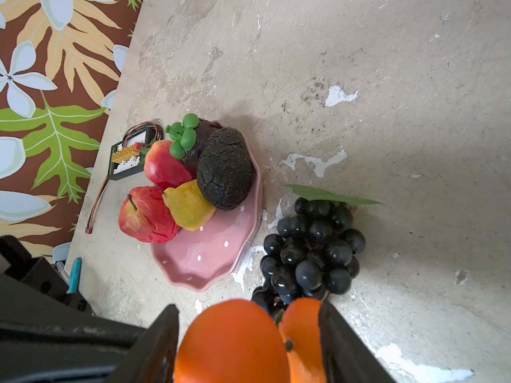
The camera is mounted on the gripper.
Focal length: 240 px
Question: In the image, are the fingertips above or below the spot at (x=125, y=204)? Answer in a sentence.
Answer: In the image, the fingertips are below the spot at (x=125, y=204).

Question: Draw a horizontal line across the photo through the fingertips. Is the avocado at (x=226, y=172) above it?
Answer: Yep.

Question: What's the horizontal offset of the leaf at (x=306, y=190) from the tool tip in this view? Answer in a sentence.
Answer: With respect to the gripper tips, the lateral displacement of the leaf at (x=306, y=190) is 0.054 m right.

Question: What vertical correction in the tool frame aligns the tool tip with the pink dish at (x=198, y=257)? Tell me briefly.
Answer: The gripper should go 0.121 m down.

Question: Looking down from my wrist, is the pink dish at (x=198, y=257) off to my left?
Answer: Yep.

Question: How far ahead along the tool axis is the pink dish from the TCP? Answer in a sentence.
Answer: To be level with the pink dish, the gripper must still advance 0.162 m.

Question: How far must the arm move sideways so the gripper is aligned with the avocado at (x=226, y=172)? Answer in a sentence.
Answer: The lateral shift required before the jaws line up with the avocado at (x=226, y=172) is 0.019 m left.

